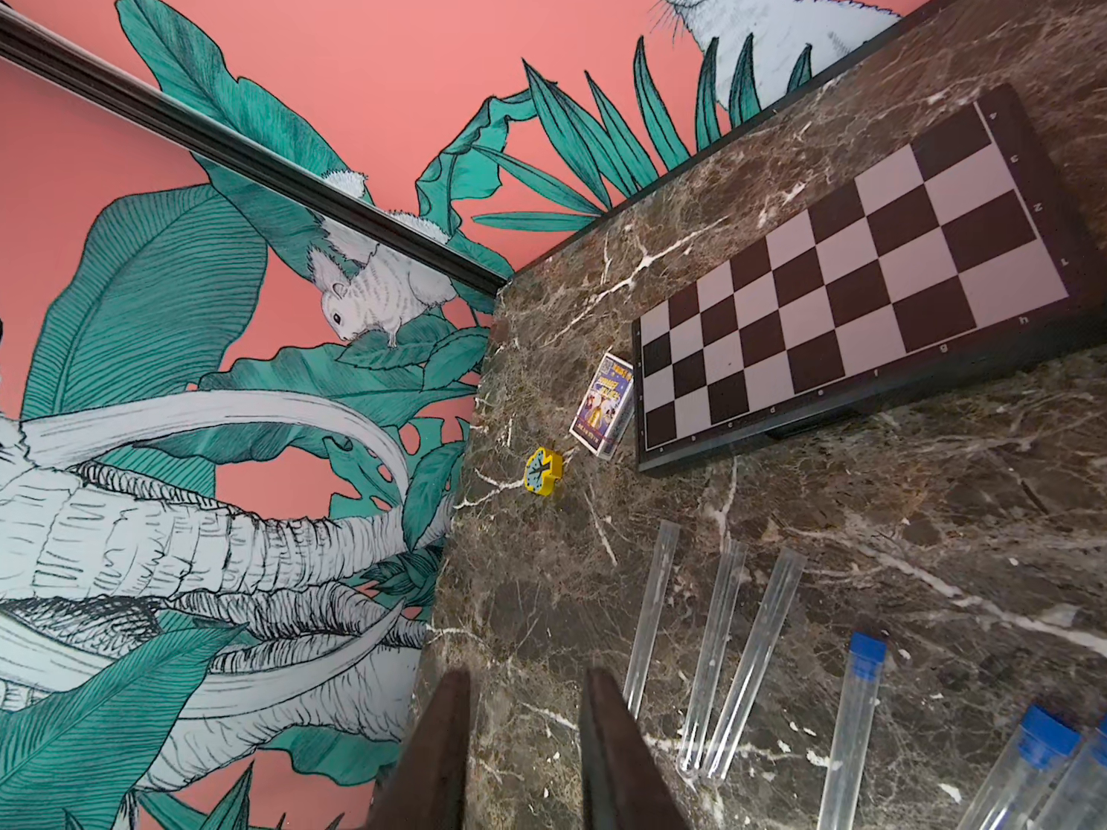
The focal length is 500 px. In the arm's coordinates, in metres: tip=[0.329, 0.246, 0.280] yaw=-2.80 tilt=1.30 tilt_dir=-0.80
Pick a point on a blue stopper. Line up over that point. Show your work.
Blue stopper: pixel (1047, 741)
Where the gripper would land: (1024, 731)
Error right in the picture ≈ 0.006 m
Error up in the picture ≈ -0.003 m
Picture right, in the arm's axes = (cos(yaw), sin(yaw)) = (cos(-2.80), sin(-2.80)) = (-0.942, -0.335)
Picture up, in the arm's axes = (-sin(yaw), cos(yaw)) = (0.335, -0.942)
Move = error right × picture right + error up × picture up = 0.006 × (-0.942, -0.335) + (-0.003) × (0.335, -0.942) = (-0.007, 0.001) m
New position = tip + move = (0.329, 0.246) + (-0.007, 0.001) = (0.322, 0.247) m
Distance to move = √((-0.007)² + 0.001²) = 0.007 m
Already lined up (within 0.02 m)? 0.007 < 0.02, so yes
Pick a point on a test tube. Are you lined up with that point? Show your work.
Test tube: pixel (869, 651)
Where the gripper would land: (1024, 731)
Error right in the picture ≈ -0.052 m
Error up in the picture ≈ 0.036 m
Picture right, in the arm's axes = (cos(yaw), sin(yaw)) = (cos(-2.80), sin(-2.80)) = (-0.942, -0.335)
Picture up, in the arm's axes = (-sin(yaw), cos(yaw)) = (0.335, -0.942)
Move = error right × picture right + error up × picture up = -0.052 × (-0.942, -0.335) + 0.036 × (0.335, -0.942) = (0.061, -0.016) m
New position = tip + move = (0.329, 0.246) + (0.061, -0.016) = (0.390, 0.230) m
Distance to move = √(0.061² + (-0.016)²) = 0.063 m
Lined up (within 0.02 m)? 0.063 ≥ 0.02, so no
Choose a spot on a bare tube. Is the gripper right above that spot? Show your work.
Bare tube: pixel (790, 564)
Where the gripper would land: (1024, 731)
Error right in the picture ≈ -0.081 m
Error up in the picture ≈ 0.086 m
Picture right, in the arm's axes = (cos(yaw), sin(yaw)) = (cos(-2.80), sin(-2.80)) = (-0.942, -0.335)
Picture up, in the arm's axes = (-sin(yaw), cos(yaw)) = (0.335, -0.942)
Move = error right × picture right + error up × picture up = -0.081 × (-0.942, -0.335) + 0.086 × (0.335, -0.942) = (0.105, -0.054) m
New position = tip + move = (0.329, 0.246) + (0.105, -0.054) = (0.434, 0.192) m
Distance to move = √(0.105² + (-0.054)²) = 0.118 m
Lined up (within 0.02 m)? 0.118 ≥ 0.02, so no
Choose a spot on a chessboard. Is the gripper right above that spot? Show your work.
Chessboard: pixel (934, 280)
Where the gripper would land: (1024, 731)
Error right in the picture ≈ 0.054 m (measured in the arm's xy plane; from this camera angle, the point appears left of the landing spot)
Error up in the picture ≈ 0.195 m
Picture right, in the arm's axes = (cos(yaw), sin(yaw)) = (cos(-2.80), sin(-2.80)) = (-0.942, -0.335)
Picture up, in the arm's axes = (-sin(yaw), cos(yaw)) = (0.335, -0.942)
Move = error right × picture right + error up × picture up = 0.054 × (-0.942, -0.335) + 0.195 × (0.335, -0.942) = (0.014, -0.202) m
New position = tip + move = (0.329, 0.246) + (0.014, -0.202) = (0.343, 0.044) m
Distance to move = √(0.014² + (-0.202)²) = 0.202 m
Lined up (within 0.02 m)? 0.202 ≥ 0.02, so no
